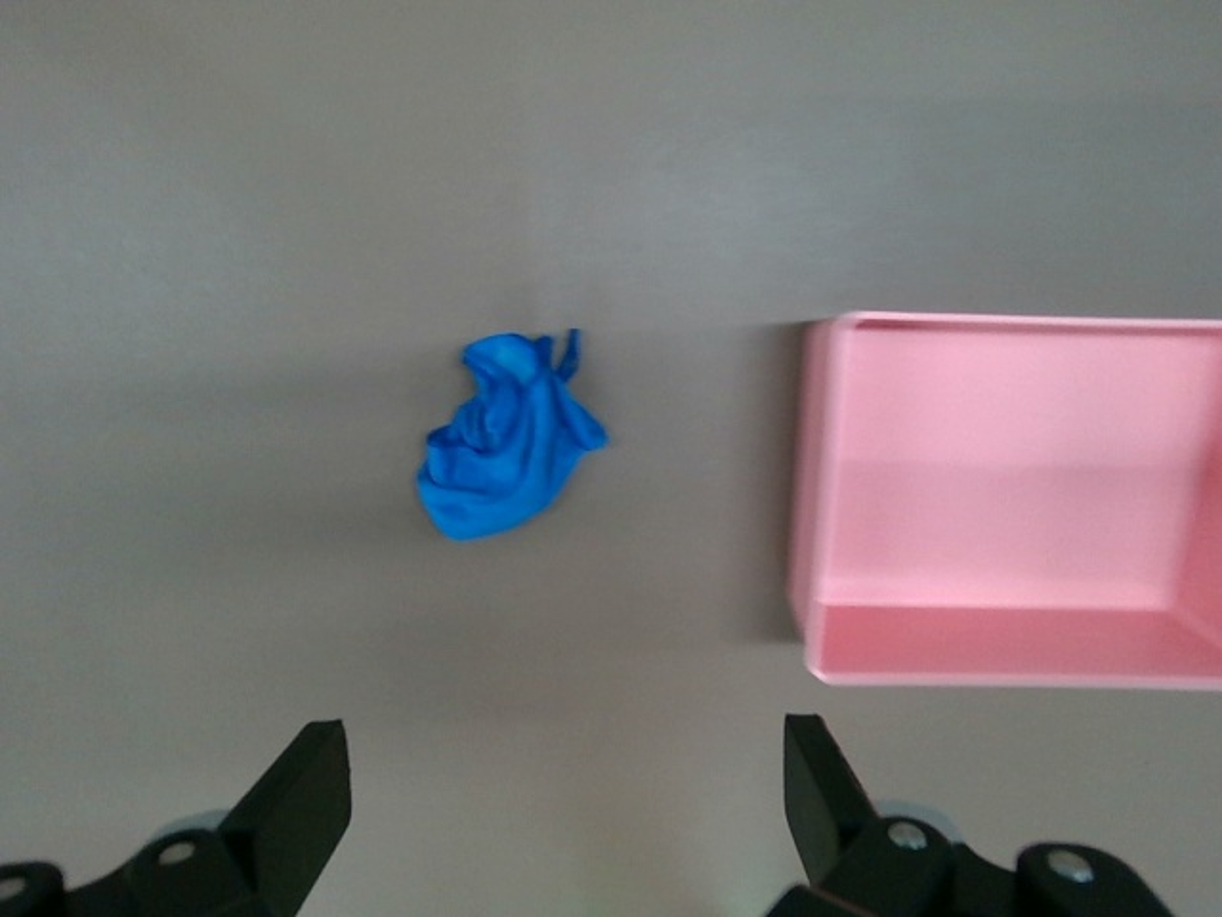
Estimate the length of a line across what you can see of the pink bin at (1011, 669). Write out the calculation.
Physical size ≈ 25.2 cm
Opposite edges: (1004, 683), (1009, 318)
Size in the image = √((1009 - 1004)² + (683 - 318)²) = 365 px
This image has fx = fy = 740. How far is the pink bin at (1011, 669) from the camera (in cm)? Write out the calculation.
Depth = focal length · physical size / size in the image = 740 · 25.2 / 365 = 51.1 cm
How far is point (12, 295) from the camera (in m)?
0.522
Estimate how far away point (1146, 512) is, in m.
0.557
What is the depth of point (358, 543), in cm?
56.8
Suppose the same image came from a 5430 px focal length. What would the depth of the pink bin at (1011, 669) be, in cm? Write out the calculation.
Depth = focal length · physical size / size in the image = 5430 · 25.2 / 365 = 374.9 cm
